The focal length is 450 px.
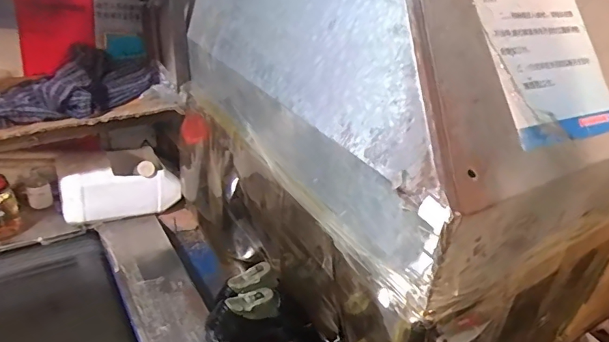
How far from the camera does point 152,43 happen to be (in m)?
1.069

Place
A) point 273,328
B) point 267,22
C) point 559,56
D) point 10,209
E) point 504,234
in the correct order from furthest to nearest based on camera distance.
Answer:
point 10,209, point 273,328, point 267,22, point 559,56, point 504,234

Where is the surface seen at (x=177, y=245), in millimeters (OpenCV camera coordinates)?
(-313, 185, 1114)

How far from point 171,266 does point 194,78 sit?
1.619 ft

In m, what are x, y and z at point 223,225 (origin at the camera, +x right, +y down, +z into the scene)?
(-0.192, 0.129, 1.069)

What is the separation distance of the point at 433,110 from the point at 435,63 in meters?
0.054

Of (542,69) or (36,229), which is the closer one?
(542,69)

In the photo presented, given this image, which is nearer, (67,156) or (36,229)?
(36,229)

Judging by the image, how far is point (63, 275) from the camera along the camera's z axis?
3.005ft

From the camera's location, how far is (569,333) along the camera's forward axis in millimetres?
923

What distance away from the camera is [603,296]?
2.898 ft

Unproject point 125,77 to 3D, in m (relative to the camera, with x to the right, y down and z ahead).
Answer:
(-0.397, -0.207, 1.010)

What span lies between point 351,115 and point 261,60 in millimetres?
226

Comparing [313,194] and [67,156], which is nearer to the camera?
[313,194]

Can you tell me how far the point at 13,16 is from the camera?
93.8 cm

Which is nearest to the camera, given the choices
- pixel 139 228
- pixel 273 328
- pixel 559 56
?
pixel 559 56

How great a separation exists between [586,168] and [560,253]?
142 mm

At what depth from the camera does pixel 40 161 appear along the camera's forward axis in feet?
3.493

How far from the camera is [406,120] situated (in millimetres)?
491

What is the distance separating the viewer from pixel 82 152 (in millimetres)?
1098

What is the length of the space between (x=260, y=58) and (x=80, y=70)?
16.37 inches

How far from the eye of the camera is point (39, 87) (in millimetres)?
871

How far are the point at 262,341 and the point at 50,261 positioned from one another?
0.485m
